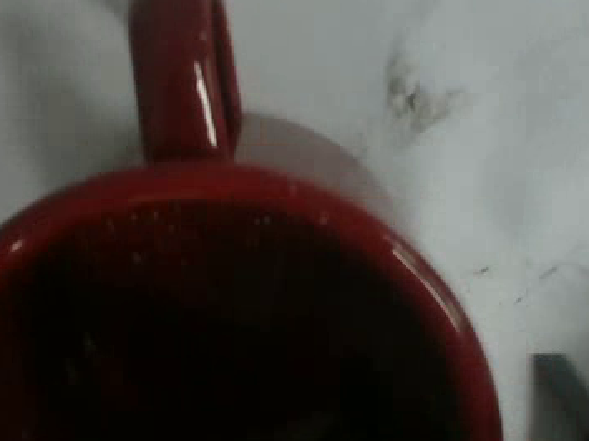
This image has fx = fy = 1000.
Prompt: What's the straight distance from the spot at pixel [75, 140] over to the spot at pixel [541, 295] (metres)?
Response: about 0.12 m

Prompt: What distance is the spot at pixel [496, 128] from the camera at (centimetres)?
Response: about 24 cm

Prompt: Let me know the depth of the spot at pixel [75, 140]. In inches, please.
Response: about 9 in

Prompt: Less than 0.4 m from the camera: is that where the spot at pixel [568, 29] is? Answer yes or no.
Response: yes

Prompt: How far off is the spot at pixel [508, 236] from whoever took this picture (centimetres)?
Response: about 24 cm

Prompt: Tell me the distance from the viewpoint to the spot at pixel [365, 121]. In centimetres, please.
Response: about 23 cm

